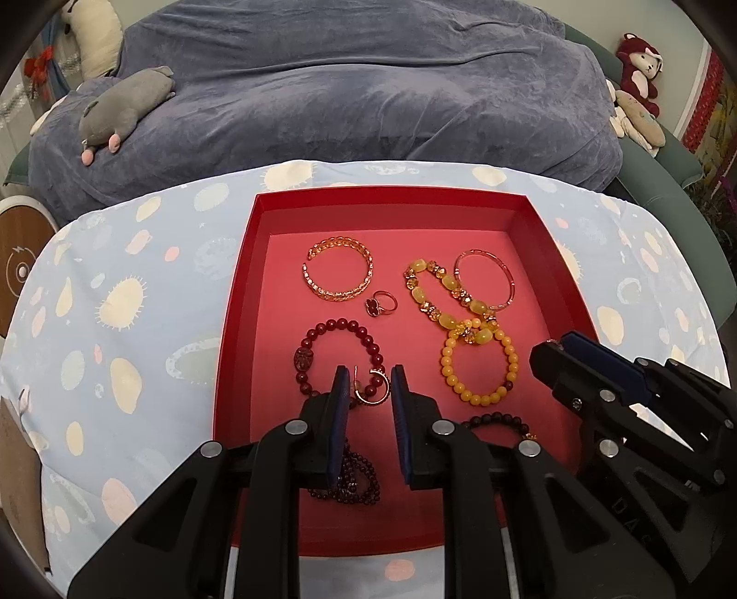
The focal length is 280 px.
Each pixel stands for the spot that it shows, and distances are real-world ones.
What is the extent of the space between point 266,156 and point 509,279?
2.133 ft

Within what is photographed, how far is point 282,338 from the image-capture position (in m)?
0.194

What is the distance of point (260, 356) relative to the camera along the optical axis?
18.6 centimetres

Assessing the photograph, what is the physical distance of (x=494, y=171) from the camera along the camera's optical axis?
32.4 centimetres

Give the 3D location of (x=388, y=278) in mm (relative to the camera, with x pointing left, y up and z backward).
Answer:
(-15, 17, -226)

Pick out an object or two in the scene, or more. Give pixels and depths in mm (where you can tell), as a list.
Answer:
- dark necklace (350, 479)
- grey plush toy (125, 106)
- red tray (235, 295): 162 mm
- dark red bead bracelet (318, 350)
- blue blanket (369, 92): 587 mm
- gold hoop earring (372, 387)

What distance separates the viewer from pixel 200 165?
59.4 cm

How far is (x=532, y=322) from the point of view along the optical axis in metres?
0.209

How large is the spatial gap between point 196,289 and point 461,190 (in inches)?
9.54

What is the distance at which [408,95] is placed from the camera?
59.6 centimetres

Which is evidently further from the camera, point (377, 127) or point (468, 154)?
point (468, 154)

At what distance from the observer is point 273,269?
22.5 centimetres

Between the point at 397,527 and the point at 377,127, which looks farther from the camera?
the point at 377,127

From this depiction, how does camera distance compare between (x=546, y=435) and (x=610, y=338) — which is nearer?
(x=546, y=435)

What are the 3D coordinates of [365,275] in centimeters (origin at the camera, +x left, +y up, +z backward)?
(0.3, 1.9, -22.7)

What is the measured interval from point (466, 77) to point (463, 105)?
0.305m

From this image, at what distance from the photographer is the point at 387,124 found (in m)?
0.614

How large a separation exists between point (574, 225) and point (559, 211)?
1.08 inches
